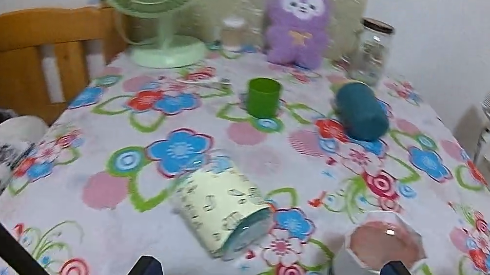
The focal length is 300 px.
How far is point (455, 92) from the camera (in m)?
0.772
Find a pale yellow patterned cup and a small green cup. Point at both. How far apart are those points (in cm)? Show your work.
Pale yellow patterned cup: pixel (224, 211), depth ≈ 22.8 cm
Small green cup: pixel (264, 96), depth ≈ 41.9 cm
Difference in the image plane ≈ 14.6 cm
Depth difference = 41.9 − 22.8 = 19.1 cm
Total distance = √(difference in the image plane² + depth difference²) = √(14.6² + 19.1²) = 24.0 cm
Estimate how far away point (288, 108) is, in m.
0.475
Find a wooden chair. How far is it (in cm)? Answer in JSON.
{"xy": [36, 53], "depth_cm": 59.5}
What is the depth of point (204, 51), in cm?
60.2
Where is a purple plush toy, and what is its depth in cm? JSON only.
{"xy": [298, 18], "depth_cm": 55.9}
